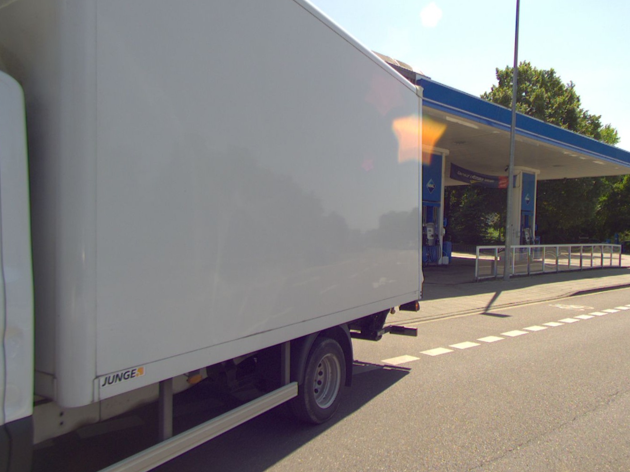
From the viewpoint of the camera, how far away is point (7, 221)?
2009mm

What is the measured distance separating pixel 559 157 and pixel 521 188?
9.24ft

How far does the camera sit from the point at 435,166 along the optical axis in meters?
18.5

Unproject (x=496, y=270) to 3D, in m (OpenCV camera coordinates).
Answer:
(7.07, 1.30, 17.75)

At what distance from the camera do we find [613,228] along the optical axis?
54.4 m

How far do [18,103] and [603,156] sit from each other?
74.4ft

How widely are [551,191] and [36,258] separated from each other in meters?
40.7

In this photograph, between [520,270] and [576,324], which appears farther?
[520,270]

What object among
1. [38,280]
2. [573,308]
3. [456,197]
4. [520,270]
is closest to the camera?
[38,280]

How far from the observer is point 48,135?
89.1 inches

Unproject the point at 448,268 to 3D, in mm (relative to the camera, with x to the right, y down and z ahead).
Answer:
(5371, 1238, 18416)

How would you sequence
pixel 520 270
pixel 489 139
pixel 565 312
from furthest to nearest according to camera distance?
1. pixel 520 270
2. pixel 489 139
3. pixel 565 312

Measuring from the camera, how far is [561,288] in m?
13.3

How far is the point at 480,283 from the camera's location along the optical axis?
45.8ft

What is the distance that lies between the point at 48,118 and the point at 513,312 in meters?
9.32

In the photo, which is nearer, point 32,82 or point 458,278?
point 32,82

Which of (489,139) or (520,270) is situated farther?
(520,270)

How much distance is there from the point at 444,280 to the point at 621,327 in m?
6.72

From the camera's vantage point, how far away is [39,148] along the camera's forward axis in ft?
7.49

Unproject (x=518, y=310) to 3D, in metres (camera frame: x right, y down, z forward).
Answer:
(4.40, 1.56, 9.83)

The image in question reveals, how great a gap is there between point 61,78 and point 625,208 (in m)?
58.0

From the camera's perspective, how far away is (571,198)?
37298 mm

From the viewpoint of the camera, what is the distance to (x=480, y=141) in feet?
56.6
